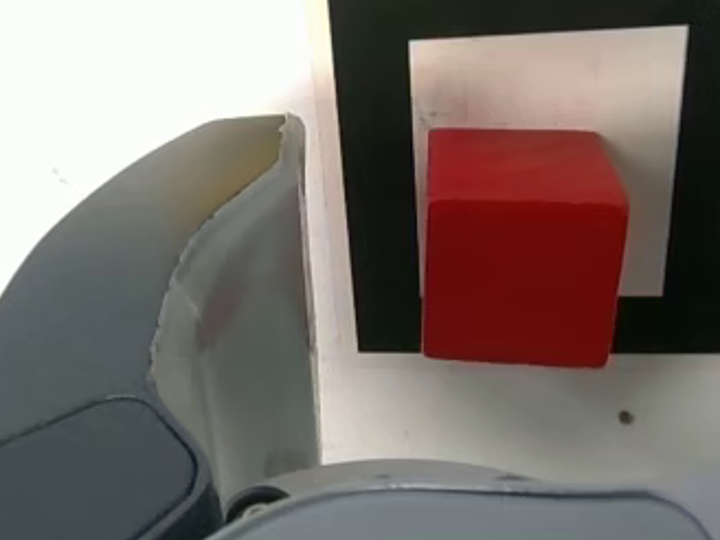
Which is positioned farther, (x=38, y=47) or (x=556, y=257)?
(x=38, y=47)

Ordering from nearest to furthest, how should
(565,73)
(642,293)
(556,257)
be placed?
(556,257), (565,73), (642,293)

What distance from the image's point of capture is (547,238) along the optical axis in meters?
0.17

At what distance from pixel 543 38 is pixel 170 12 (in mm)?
87

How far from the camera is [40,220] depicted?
23.1 cm

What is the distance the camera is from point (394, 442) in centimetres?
25.9

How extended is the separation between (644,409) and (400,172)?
0.316 feet

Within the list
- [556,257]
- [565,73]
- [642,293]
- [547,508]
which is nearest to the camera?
[547,508]

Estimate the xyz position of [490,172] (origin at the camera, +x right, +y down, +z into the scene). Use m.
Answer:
(0.028, -0.021, 0.186)

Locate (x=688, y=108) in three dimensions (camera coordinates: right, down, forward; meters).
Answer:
(0.075, -0.037, 0.200)

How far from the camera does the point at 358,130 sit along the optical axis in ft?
0.69

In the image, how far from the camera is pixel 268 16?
0.646 ft

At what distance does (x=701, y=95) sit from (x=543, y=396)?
92 millimetres

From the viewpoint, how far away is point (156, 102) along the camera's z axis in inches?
8.29

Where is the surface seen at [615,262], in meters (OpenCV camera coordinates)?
(0.051, -0.002, 0.177)

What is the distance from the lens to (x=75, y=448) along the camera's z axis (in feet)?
0.23

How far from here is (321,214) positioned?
22.3 centimetres

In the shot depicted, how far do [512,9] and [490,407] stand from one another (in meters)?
0.11

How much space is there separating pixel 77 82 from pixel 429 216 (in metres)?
0.10

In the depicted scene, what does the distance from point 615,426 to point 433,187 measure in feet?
0.35

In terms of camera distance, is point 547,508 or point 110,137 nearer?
point 547,508

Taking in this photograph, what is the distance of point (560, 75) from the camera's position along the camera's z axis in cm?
19.9

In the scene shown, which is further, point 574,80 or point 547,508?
point 574,80
